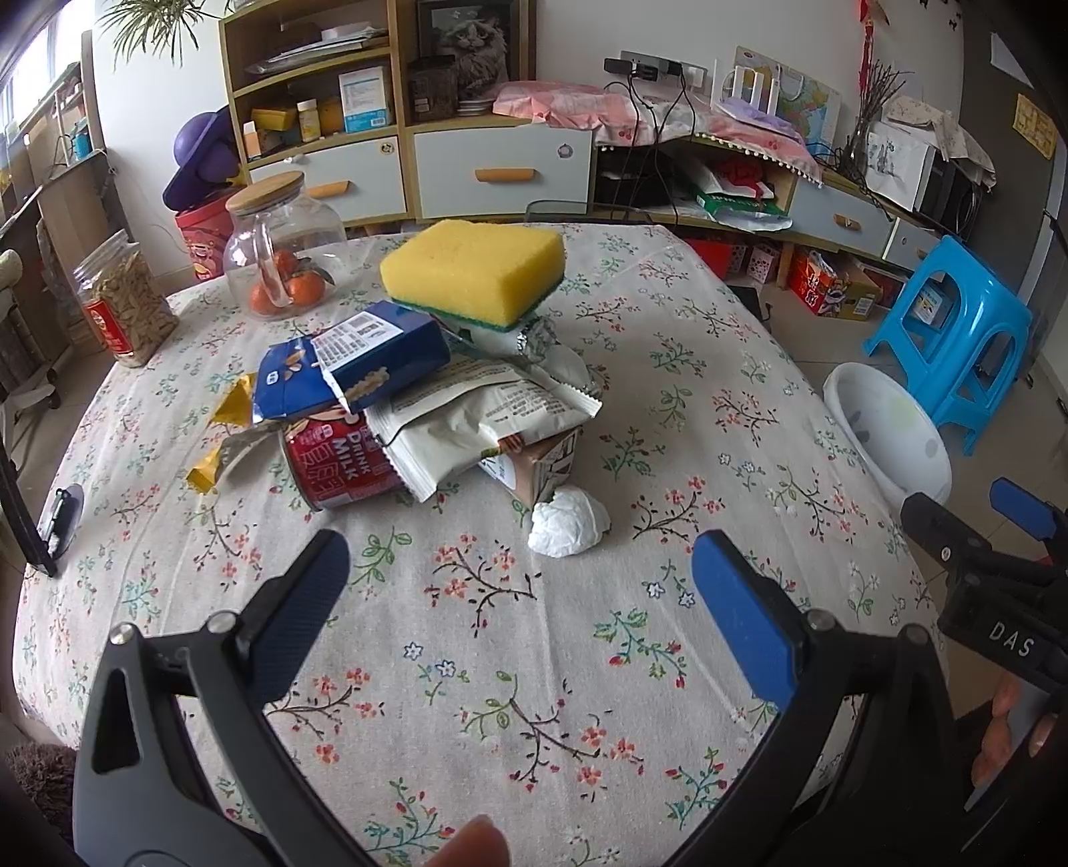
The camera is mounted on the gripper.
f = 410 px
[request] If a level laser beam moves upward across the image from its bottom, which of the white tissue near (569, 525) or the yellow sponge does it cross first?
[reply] the white tissue
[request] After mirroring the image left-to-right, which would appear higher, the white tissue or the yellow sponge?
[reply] the yellow sponge
